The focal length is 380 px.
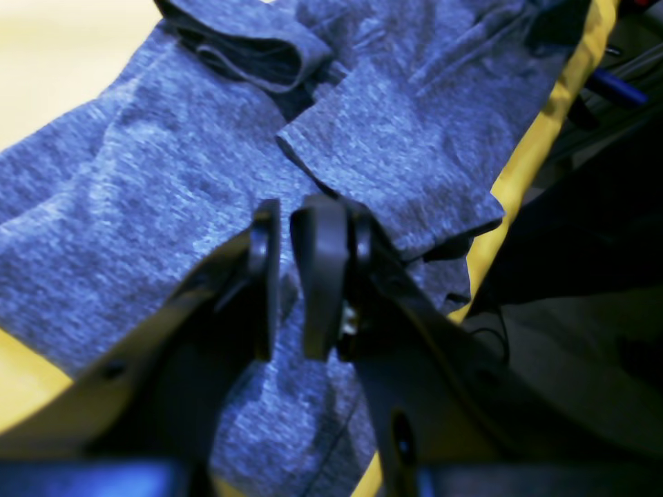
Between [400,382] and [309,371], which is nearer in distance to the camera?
[400,382]

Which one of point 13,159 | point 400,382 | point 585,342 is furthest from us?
point 585,342

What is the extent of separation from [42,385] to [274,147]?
0.143 m

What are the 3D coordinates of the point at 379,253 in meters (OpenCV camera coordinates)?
(0.012, 0.001, 0.097)

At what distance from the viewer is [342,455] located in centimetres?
16.2

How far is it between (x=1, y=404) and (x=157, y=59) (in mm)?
157

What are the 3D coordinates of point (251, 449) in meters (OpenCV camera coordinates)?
(-0.032, 0.081, 0.148)

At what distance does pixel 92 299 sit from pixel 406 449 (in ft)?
0.394

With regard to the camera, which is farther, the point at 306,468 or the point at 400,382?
the point at 306,468

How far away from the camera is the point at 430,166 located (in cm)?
18.1

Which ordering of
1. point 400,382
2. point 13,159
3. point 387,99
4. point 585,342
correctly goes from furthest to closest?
point 585,342, point 387,99, point 13,159, point 400,382

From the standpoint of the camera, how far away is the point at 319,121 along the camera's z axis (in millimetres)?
187

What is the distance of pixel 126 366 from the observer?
2.38 inches

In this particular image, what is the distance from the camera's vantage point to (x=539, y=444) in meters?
0.050

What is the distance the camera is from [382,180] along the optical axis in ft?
0.582

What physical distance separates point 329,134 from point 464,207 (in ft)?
0.243

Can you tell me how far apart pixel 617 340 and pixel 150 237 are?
5.368ft

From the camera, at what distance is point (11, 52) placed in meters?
0.170

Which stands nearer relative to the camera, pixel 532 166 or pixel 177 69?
pixel 177 69

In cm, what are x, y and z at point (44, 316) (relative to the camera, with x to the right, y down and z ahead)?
(-10.4, 2.5, 12.8)

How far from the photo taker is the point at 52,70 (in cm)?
17.5

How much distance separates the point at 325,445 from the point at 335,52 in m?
0.189

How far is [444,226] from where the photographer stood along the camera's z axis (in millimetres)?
182
